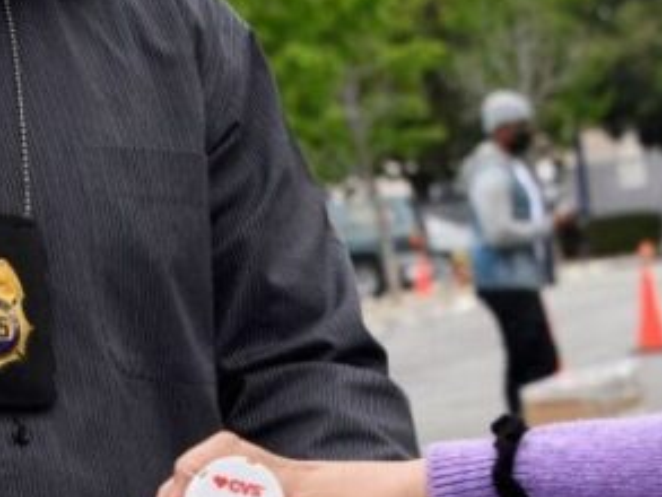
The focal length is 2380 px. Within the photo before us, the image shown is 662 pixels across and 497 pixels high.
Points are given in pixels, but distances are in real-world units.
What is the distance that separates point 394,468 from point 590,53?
4783 cm

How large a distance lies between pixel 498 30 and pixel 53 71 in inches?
1844

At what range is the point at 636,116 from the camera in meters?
50.1

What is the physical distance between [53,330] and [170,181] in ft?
0.74

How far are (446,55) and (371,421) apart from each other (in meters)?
43.7

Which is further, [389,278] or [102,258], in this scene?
[389,278]

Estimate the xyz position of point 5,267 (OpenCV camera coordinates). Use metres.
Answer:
(-0.30, 0.02, 2.19)

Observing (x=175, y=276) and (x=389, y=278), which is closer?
(x=175, y=276)

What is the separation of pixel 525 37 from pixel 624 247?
5.43 metres

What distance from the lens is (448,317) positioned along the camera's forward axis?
2956 cm

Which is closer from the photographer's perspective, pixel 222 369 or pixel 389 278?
pixel 222 369

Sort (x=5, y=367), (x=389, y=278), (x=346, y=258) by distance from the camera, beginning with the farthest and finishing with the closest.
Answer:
(x=389, y=278), (x=346, y=258), (x=5, y=367)

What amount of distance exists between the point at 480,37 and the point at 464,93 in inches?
110

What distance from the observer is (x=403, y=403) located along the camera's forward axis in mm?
2448

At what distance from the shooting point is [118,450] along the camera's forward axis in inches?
87.8

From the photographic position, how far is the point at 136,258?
229 centimetres

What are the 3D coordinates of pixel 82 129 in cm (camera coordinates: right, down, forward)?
(-24, -11, 232)

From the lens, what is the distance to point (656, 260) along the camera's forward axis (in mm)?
42078

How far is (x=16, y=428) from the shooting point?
2160mm

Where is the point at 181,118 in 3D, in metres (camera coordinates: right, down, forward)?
(-0.15, -0.13, 2.41)

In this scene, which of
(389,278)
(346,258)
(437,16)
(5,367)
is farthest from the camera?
(437,16)

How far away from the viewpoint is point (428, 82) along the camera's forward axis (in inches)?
2055

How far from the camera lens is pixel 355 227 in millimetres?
37503
